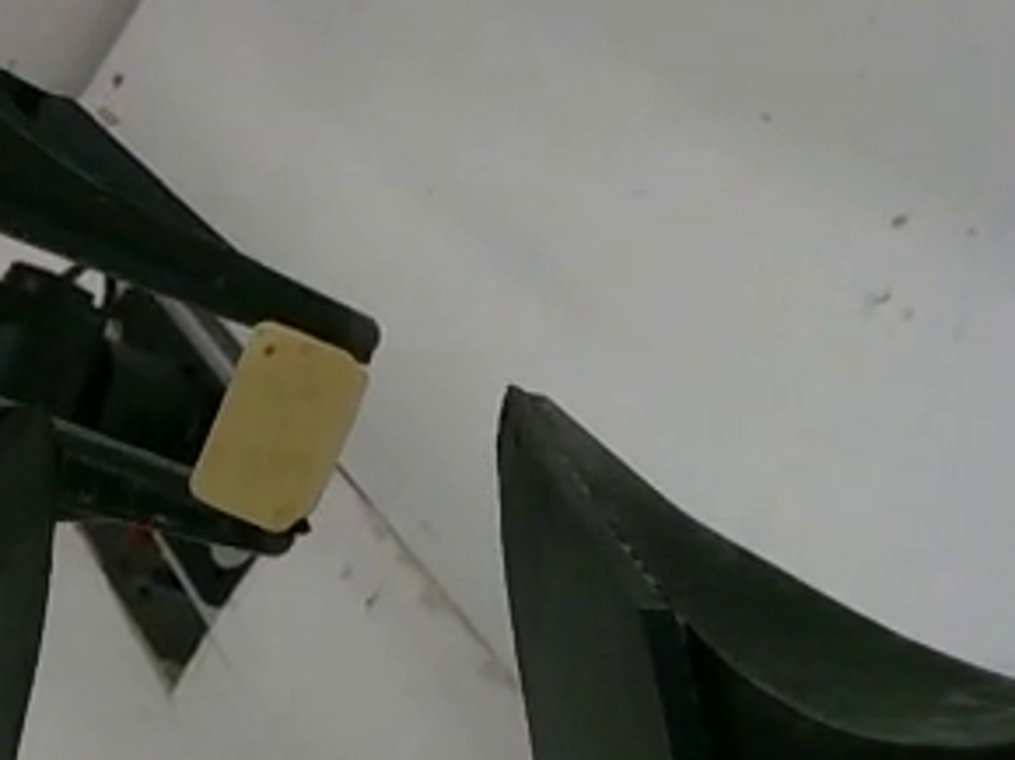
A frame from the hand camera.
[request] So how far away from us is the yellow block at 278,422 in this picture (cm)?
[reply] The yellow block at 278,422 is at a depth of 16.3 centimeters.
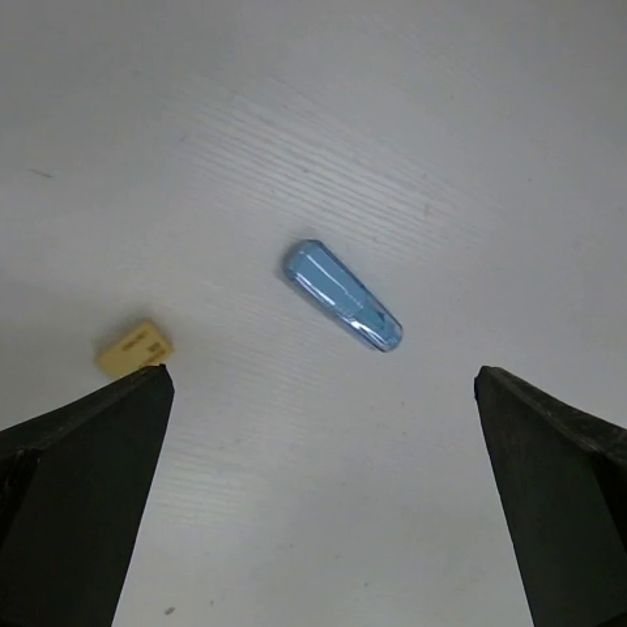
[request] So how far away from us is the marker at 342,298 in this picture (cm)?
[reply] The marker at 342,298 is at a depth of 28.6 centimeters.
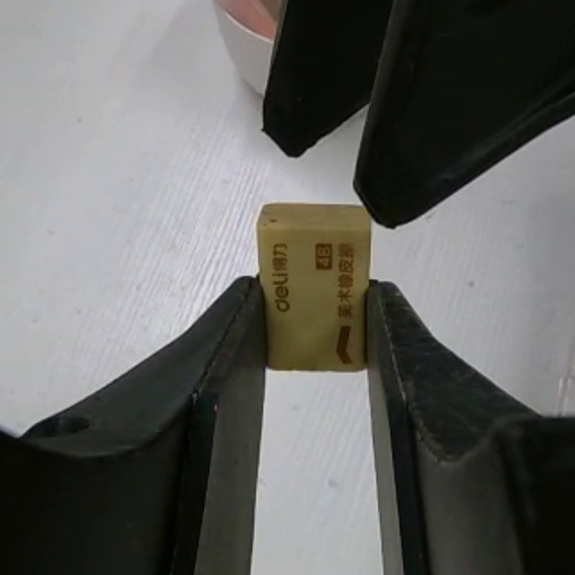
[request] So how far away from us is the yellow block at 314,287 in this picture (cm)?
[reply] The yellow block at 314,287 is at a depth of 13.6 centimeters.
